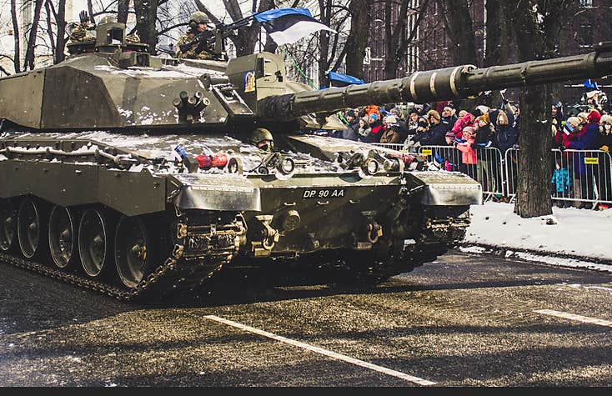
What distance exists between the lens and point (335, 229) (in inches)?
385

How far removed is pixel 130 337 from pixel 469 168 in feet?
34.1

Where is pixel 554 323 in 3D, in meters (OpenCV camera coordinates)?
(2.12, 1.07, 8.24)

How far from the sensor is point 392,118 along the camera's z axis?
19244 mm

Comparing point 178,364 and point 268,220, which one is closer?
point 178,364

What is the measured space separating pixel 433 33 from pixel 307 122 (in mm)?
35419

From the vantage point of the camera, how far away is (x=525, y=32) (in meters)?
14.7

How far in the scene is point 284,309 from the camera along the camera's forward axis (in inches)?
350

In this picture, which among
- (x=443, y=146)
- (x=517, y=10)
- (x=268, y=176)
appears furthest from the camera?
(x=443, y=146)

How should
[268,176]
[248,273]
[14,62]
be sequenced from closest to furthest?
[268,176], [248,273], [14,62]

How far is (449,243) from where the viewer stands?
10251mm

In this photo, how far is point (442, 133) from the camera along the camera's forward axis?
1783 centimetres

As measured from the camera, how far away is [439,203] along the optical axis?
970 centimetres

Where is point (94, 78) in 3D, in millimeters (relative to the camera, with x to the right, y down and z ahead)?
(-2330, -1315, 10617)

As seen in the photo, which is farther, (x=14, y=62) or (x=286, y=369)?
(x=14, y=62)

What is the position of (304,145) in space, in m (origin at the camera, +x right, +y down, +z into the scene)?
(-0.01, -0.58, 10.60)

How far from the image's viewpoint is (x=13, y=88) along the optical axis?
12396 mm

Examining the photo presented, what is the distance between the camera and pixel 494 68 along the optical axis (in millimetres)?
8322

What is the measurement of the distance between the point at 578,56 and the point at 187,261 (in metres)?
3.72

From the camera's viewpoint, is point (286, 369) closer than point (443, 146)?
Yes

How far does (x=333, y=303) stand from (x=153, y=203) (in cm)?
200

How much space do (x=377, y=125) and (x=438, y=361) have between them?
12655 millimetres

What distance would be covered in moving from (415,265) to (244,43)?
17.1 m
